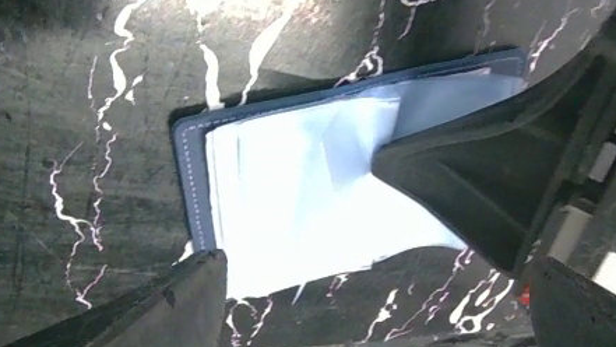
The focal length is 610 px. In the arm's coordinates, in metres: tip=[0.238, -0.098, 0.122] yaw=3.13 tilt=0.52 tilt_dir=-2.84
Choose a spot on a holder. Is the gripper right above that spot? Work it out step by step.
Holder: at (301, 193)
Going straight down, the gripper lands at: (238, 71)
Gap right in the image ≈ 0.016 m
Gap up in the image ≈ -0.063 m
Image right, in the arm's axes = (cos(yaw), sin(yaw)) = (cos(3.13), sin(3.13)) = (-1.000, 0.012)
Image up, in the arm's axes = (-sin(yaw), cos(yaw)) = (-0.012, -1.000)
Move = gap right * image right + gap up * image up = 0.016 * (-1.000, 0.012) + (-0.063) * (-0.012, -1.000) = (-0.015, 0.063) m
New position = tip + move = (0.238, -0.098) + (-0.015, 0.063) = (0.223, -0.035) m
Length of the move = sqrt((-0.015)^2 + 0.063^2) = 0.065 m
Lined up (within 0.02 m)? 0.065 >= 0.02, so no
